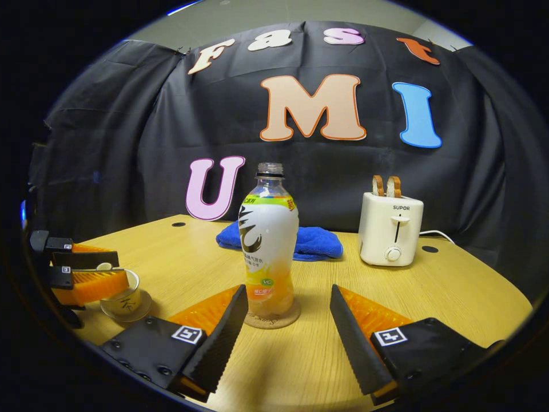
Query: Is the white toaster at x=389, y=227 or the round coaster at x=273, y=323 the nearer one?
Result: round coaster
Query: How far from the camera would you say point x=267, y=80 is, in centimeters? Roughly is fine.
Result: 59
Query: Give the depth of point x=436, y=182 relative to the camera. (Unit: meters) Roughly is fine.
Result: 0.48
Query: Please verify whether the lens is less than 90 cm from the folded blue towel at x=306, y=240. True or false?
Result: true
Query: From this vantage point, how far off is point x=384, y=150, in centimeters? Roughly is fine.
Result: 53
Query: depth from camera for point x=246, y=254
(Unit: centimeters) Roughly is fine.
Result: 20
